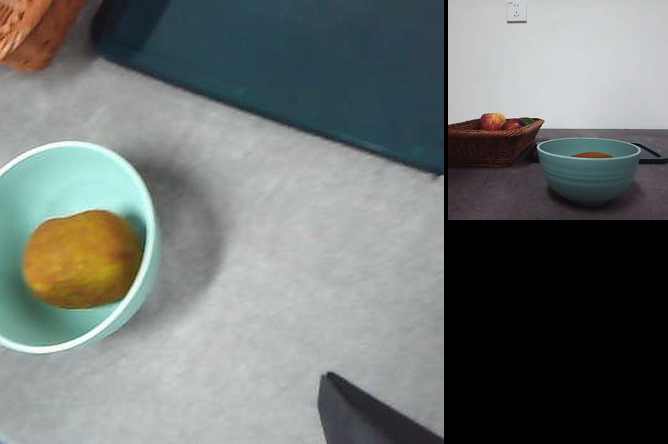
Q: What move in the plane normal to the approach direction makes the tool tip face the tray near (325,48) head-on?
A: 10.6 cm to the right, then 6.7 cm up.
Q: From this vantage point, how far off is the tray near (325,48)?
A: Roughly 33.7 cm.
